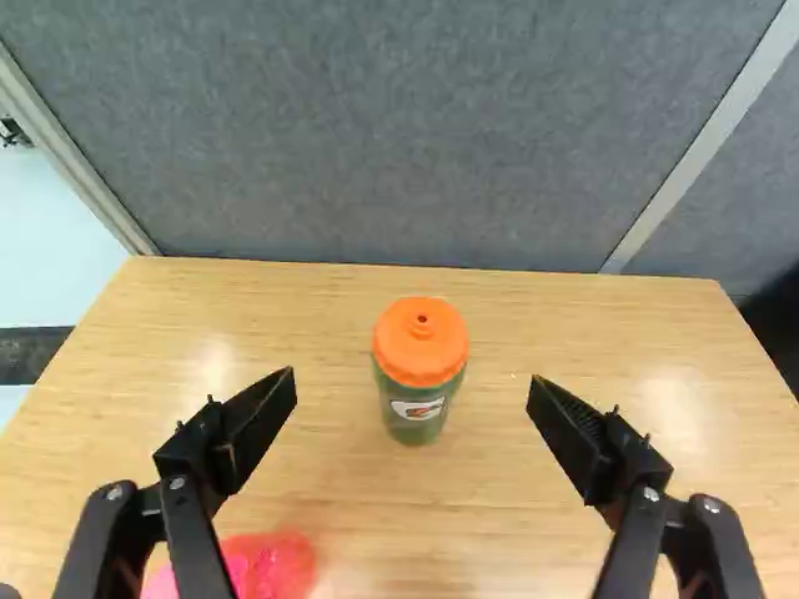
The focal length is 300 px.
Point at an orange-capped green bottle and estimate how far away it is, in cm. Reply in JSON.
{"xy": [420, 342], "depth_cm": 20.5}
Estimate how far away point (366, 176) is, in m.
0.429
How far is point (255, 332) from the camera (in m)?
0.451
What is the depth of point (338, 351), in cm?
43.7
